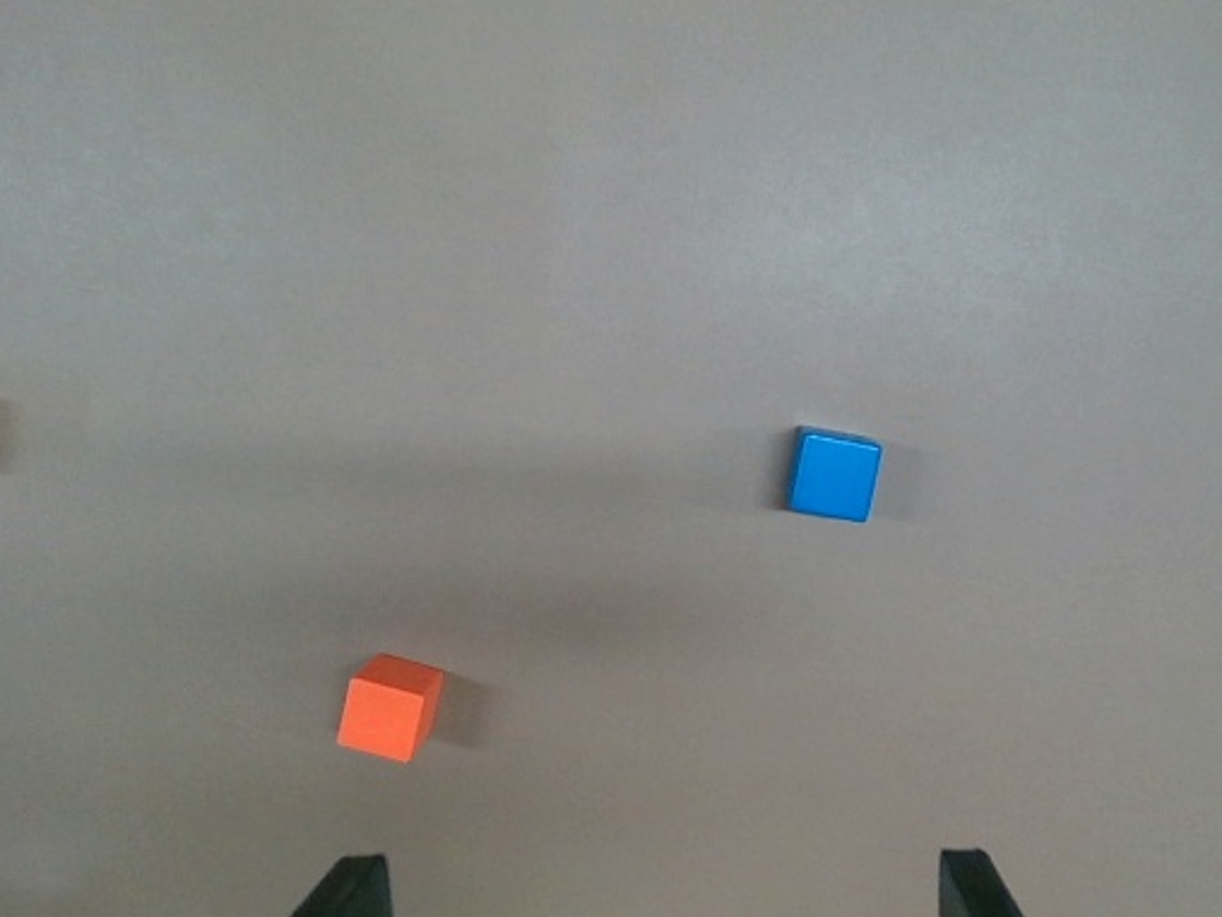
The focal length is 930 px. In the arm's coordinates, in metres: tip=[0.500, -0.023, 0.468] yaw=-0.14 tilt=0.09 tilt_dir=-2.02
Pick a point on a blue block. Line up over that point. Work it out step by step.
Blue block: pixel (835, 465)
Where the gripper would land: (722, 478)
Gap right in the picture ≈ 0.071 m
Gap up in the picture ≈ 0.014 m
Picture right, in the arm's axes = (cos(yaw), sin(yaw)) = (cos(-0.14), sin(-0.14)) = (0.990, -0.140)
Picture up, in the arm's axes = (-sin(yaw), cos(yaw)) = (0.140, 0.990)
Move = gap right × picture right + gap up × picture up = 0.071 × (0.990, -0.140) + 0.014 × (0.140, 0.990) = (0.072, 0.004) m
New position = tip + move = (0.500, -0.023) + (0.072, 0.004) = (0.572, -0.019) m
Distance to move = √(0.072² + 0.004²) = 0.072 m
Lined up before the move (within 0.02 m)? 0.072 ≥ 0.02, so no
